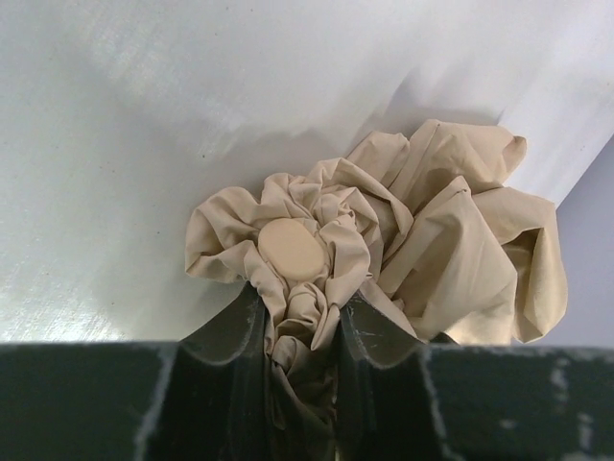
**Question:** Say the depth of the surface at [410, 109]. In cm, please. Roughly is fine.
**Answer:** Approximately 17 cm.

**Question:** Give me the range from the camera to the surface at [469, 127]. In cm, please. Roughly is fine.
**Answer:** Approximately 18 cm.

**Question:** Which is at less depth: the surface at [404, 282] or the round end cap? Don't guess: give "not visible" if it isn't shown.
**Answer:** The round end cap.

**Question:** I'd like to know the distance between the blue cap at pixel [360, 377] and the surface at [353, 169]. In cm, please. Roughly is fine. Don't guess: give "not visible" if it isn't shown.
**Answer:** not visible

